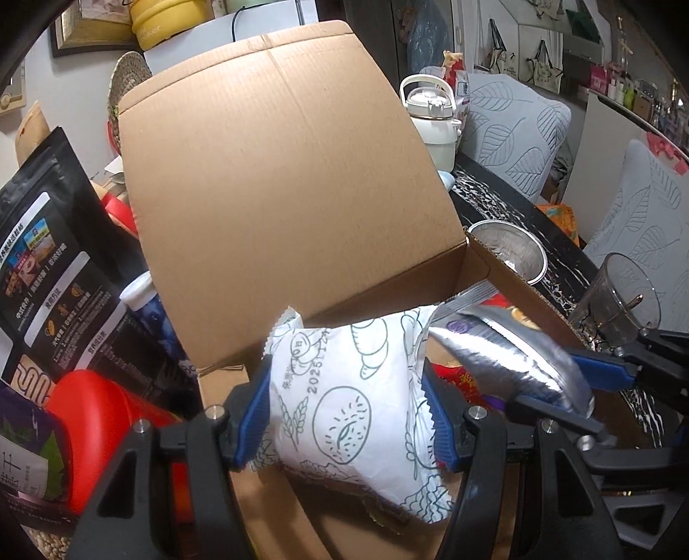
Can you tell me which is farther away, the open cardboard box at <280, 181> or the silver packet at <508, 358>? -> The open cardboard box is the more distant one.
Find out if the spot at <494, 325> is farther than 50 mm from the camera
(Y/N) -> Y
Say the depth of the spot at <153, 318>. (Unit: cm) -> I'd estimate 15.0 cm.
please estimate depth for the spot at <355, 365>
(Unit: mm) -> That's 89 mm.
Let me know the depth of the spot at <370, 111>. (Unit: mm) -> It's roughly 171 mm from the lens.
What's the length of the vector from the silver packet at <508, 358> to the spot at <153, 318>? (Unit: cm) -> Around 21.6 cm, point to point.
